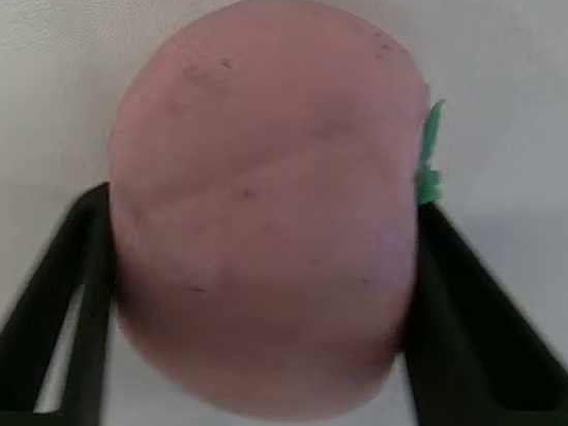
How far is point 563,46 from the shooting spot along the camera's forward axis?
163 millimetres

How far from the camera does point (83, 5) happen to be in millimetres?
142

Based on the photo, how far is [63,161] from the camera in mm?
154

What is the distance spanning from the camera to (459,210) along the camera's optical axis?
17.6 centimetres

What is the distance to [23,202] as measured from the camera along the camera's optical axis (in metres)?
0.156

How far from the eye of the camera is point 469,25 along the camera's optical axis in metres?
0.158

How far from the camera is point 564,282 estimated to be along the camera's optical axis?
18.9cm

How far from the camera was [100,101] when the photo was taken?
0.491 feet

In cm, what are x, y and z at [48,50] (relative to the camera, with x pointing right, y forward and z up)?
(-5.3, 14.4, 3.7)

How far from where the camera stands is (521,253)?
183mm
